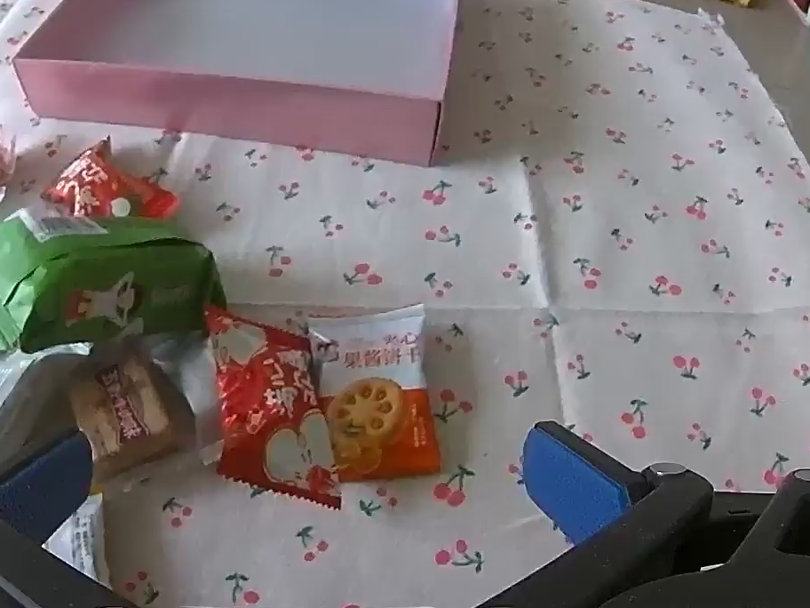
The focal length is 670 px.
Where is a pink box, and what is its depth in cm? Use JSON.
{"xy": [260, 32], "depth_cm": 43.7}
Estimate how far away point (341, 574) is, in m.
0.228
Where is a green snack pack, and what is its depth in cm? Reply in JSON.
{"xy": [48, 280], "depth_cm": 21.6}
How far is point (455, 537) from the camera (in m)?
0.234
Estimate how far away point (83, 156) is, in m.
0.339
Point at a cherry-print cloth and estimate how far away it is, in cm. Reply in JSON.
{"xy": [620, 248], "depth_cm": 31.3}
